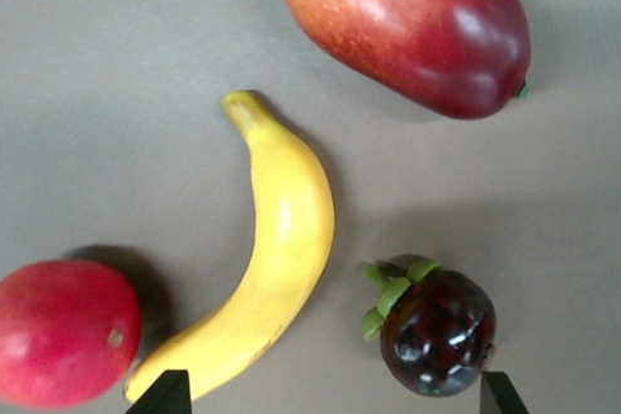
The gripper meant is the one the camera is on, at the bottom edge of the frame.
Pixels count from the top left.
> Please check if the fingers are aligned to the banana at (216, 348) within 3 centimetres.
no
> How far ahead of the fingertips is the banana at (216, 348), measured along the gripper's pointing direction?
Looks like 8.8 centimetres.
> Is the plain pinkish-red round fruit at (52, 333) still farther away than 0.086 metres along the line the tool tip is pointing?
no
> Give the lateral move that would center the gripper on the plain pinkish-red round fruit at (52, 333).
I'd say 13.8 centimetres left.
